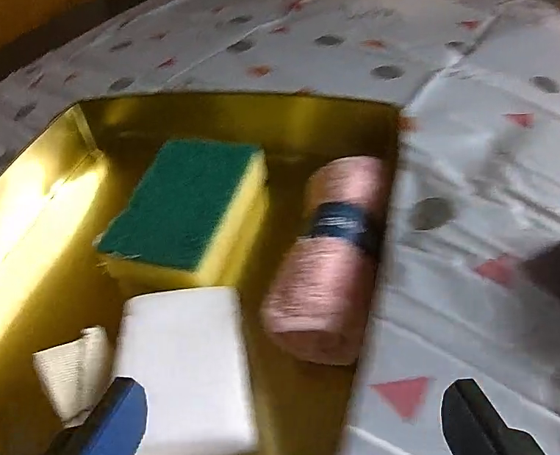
Question: How far apart are the spot at pixel x=109, y=278 and the spot at pixel x=532, y=192 in real space, point to point?
Answer: 29.5 centimeters

Question: How far apart are the spot at pixel x=46, y=275 and the spot at pixel x=400, y=61 in real space, point to point?
Answer: 37.6 centimeters

Question: How far apart are the spot at pixel x=326, y=392 and the spot at pixel x=392, y=339 in real space, point to point?
Answer: 4.5 centimeters

Question: Does the spot at pixel x=46, y=275 fall at a range of less than 17 centimeters from the camera?
Answer: No

